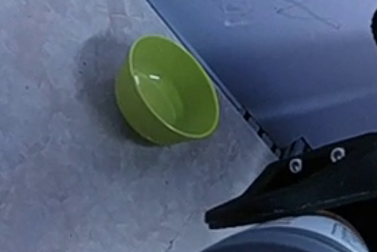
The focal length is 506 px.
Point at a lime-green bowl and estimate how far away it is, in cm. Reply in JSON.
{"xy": [167, 87], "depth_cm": 51.4}
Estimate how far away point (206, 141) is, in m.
0.558
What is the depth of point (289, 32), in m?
0.673
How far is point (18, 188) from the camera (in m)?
0.338
